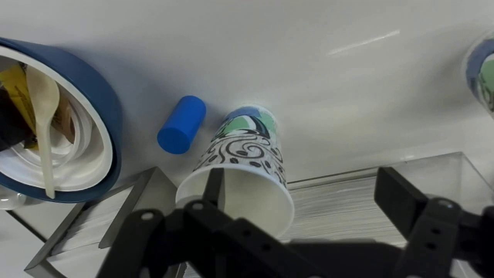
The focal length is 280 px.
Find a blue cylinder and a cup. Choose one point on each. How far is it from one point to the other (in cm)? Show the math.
Blue cylinder: pixel (179, 129), depth ≈ 23.5 cm
Cup: pixel (242, 151), depth ≈ 20.2 cm
Difference in the image plane ≈ 5.6 cm
Depth difference = 23.5 - 20.2 = 3.3 cm
Straight-line distance = √(difference in the image plane² + depth difference²) = √(5.6² + 3.3²) = 6.5 cm
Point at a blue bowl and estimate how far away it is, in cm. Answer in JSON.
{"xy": [74, 70], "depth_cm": 24.1}
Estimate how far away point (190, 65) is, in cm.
26.7
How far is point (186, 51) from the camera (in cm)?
26.0
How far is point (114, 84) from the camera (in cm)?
28.9
